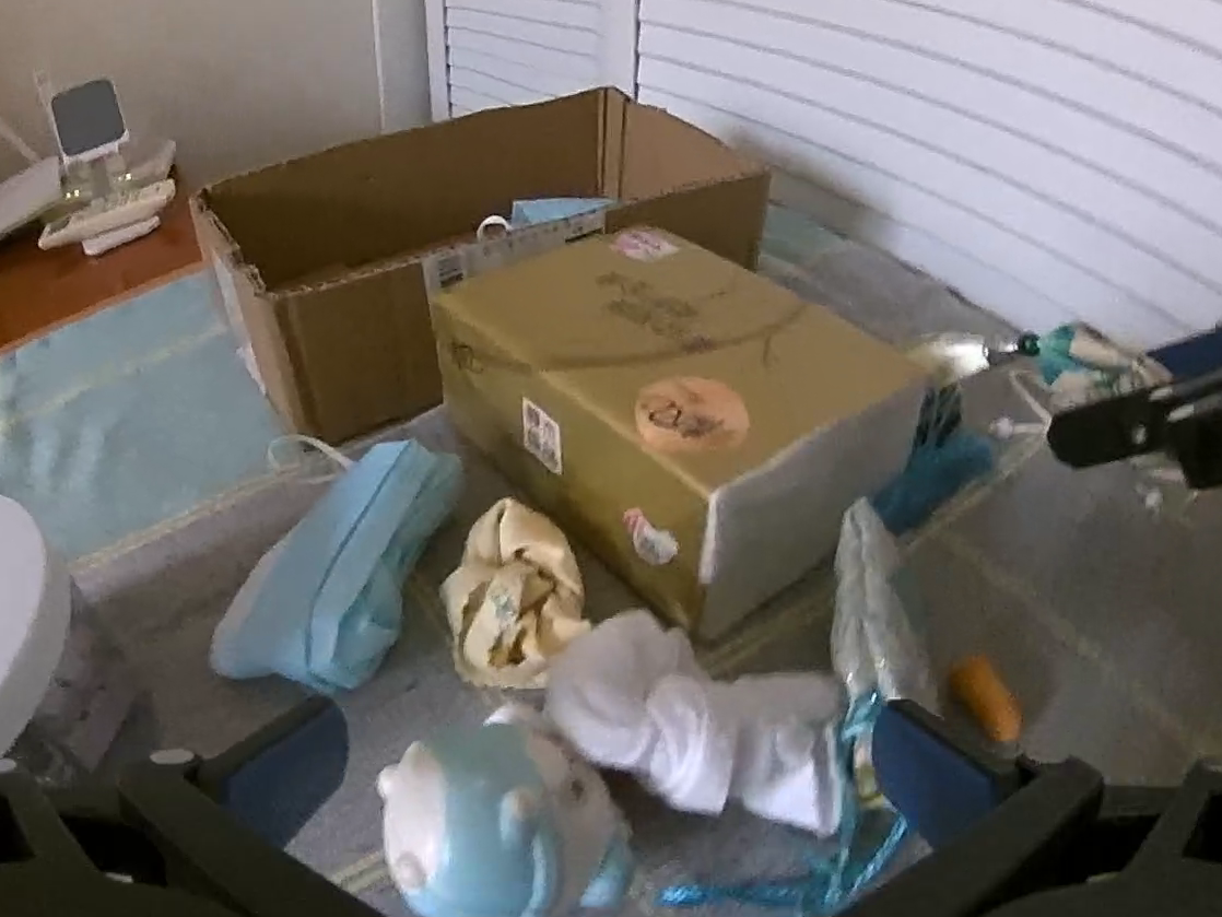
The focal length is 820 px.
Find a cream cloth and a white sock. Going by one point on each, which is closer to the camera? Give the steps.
Cream cloth: pixel (513, 595), depth ≈ 21.2 cm
White sock: pixel (688, 729), depth ≈ 16.4 cm
Compare the depths: 16.4 < 21.2
Closer: white sock
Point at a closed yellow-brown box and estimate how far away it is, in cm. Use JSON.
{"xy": [674, 392], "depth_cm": 21.5}
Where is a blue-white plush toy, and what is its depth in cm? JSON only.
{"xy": [489, 827], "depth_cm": 14.6}
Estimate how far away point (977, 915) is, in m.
0.064
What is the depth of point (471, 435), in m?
0.288
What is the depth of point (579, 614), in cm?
21.7
